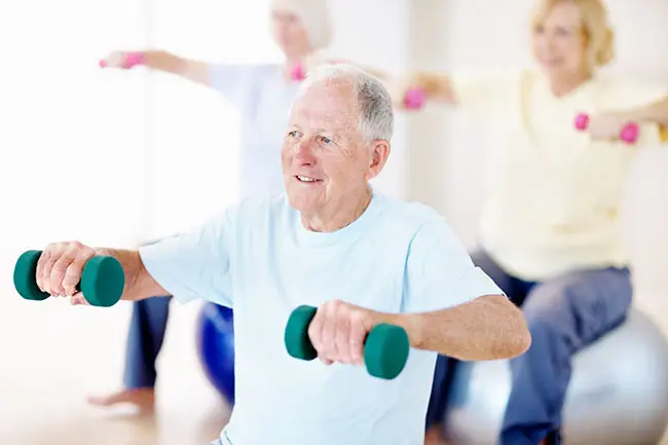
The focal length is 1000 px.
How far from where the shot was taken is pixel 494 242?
288 cm

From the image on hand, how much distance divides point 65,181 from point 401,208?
4.11 metres

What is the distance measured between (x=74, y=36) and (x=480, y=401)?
341 cm

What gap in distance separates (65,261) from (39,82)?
12.8 feet

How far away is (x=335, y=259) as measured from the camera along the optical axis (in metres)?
1.57

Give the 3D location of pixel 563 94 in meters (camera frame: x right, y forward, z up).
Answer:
(0.69, 2.98, 0.38)

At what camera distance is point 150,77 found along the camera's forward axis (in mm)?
5402

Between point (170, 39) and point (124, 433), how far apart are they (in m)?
2.94

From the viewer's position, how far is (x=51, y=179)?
17.5 feet

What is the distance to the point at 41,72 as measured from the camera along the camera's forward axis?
5102mm

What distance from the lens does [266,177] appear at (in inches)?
115

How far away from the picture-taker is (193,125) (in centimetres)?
550

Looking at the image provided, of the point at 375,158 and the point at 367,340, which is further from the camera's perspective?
the point at 375,158

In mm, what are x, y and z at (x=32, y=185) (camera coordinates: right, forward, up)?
(-1595, 5266, 196)

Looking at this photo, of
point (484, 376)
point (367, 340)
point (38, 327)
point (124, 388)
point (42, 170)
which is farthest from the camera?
point (42, 170)

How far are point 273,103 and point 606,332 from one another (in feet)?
3.79

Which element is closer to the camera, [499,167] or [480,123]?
[499,167]

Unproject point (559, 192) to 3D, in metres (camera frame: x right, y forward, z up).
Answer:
(0.64, 2.82, 0.08)

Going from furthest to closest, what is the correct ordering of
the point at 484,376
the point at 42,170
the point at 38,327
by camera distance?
the point at 42,170
the point at 38,327
the point at 484,376

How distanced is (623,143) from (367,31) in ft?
10.7

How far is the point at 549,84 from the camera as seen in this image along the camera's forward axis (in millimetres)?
3008

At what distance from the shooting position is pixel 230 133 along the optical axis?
5.47 metres

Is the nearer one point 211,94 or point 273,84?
point 273,84
